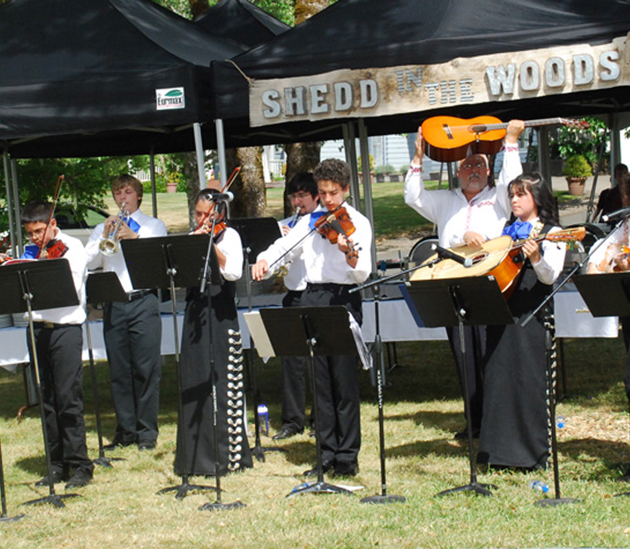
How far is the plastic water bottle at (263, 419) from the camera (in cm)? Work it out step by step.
Opposite edges: (262, 403), (265, 435)
Real size parallel to the image plane ≈ 25.2 cm
Apparent size = √((265 - 262)² + (435 - 403)²) = 32 px
Focal length ≈ 1730 px
Depth = focal length · real size / apparent size = 1730 · 25.2 / 32 = 1362.4 cm
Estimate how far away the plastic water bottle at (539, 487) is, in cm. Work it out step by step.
Opposite edges: (528, 483), (549, 489)
Real size parallel to the image plane ≈ 12.2 cm
Apparent size = √((549 - 528)² + (489 - 483)²) = 22 px
Depth = focal length · real size / apparent size = 1730 · 12.2 / 22 = 959.4 cm
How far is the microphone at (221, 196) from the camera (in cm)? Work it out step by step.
Opposite edges: (208, 199), (234, 196)
Real size parallel to the image plane ≈ 14.9 cm
Apparent size = √((234 - 208)² + (199 - 196)²) = 26 px
Depth = focal length · real size / apparent size = 1730 · 14.9 / 26 = 991.4 cm
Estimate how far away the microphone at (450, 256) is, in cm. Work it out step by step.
Opposite edges: (433, 249), (472, 265)
Real size parallel to the image plane ≈ 21.0 cm
Apparent size = √((472 - 433)² + (265 - 249)²) = 42 px
Depth = focal length · real size / apparent size = 1730 · 21.0 / 42 = 865.0 cm
